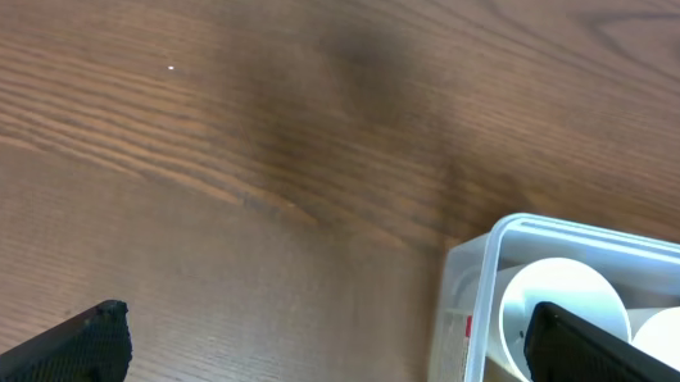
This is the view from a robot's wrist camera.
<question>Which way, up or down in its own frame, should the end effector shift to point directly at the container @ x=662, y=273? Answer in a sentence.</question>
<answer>Move the gripper down.</answer>
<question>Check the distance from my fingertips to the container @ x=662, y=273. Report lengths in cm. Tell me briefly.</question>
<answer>Around 25.7 centimetres to the container @ x=662, y=273.</answer>
